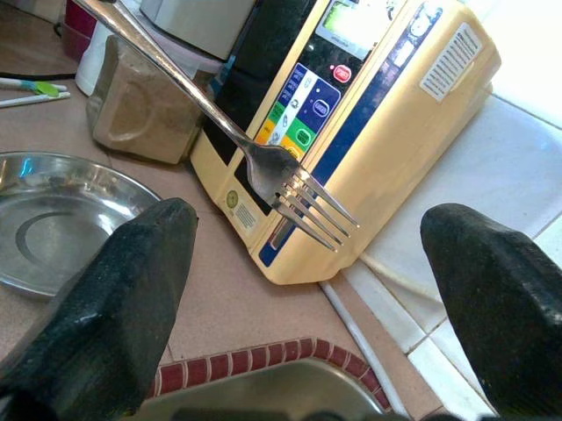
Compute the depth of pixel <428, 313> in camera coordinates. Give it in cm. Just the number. 37.6
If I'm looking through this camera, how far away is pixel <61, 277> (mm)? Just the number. 244
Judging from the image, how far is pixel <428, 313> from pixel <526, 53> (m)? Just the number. 0.291
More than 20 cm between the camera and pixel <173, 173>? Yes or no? yes
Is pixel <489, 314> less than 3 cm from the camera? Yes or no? no
